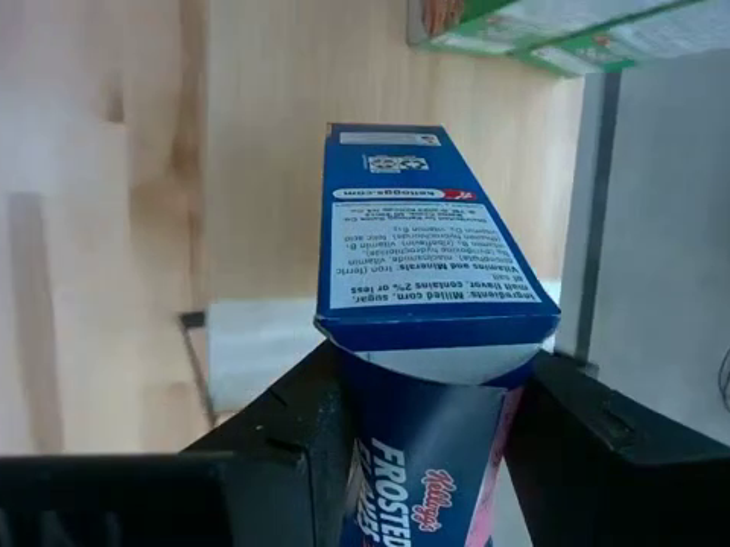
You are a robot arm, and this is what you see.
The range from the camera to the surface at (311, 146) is 21.1 cm.
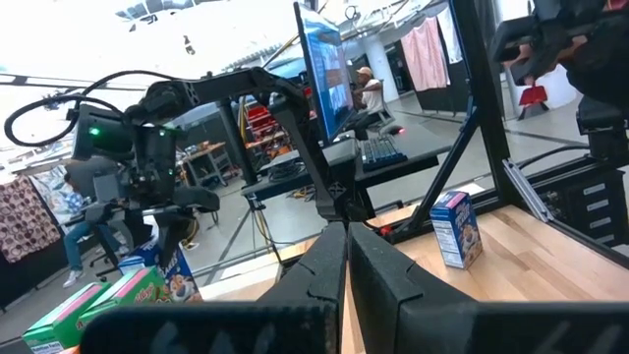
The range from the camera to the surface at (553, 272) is 48.5 cm.
